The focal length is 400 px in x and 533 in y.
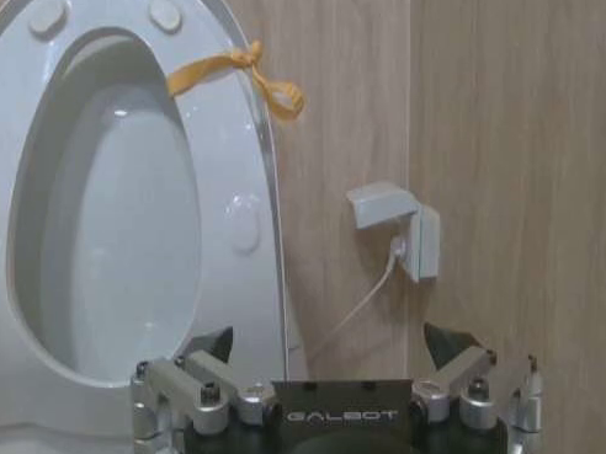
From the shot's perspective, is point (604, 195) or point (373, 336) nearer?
point (604, 195)

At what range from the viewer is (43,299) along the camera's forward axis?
17.64 inches

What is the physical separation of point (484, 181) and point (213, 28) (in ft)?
1.335

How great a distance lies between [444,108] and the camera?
0.684 meters

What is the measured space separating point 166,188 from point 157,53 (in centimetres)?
12.5

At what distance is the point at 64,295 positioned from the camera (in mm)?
475

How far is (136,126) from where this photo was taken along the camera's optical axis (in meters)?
0.504

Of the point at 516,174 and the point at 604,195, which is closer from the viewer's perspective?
the point at 604,195

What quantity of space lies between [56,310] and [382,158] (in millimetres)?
581

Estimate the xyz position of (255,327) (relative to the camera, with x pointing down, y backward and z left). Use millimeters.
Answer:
(82, -436, 52)

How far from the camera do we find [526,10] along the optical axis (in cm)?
48.6

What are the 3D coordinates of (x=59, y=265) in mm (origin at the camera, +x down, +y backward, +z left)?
(33, -469, 284)

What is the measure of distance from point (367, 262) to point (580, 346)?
1.374 feet

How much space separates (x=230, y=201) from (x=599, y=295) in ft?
1.284

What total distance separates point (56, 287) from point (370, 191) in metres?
0.516

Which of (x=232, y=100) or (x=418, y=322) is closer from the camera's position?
(x=232, y=100)

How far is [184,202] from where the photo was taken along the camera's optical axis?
50.6cm

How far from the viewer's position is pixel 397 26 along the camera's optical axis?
78.6 cm

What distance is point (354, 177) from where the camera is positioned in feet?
2.597

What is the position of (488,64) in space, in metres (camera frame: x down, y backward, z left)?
(-0.176, -0.561, -0.268)

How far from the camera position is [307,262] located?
79.2 centimetres

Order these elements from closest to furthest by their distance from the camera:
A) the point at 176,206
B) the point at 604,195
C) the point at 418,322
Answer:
1. the point at 604,195
2. the point at 176,206
3. the point at 418,322

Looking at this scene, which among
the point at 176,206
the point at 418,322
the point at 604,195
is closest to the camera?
the point at 604,195
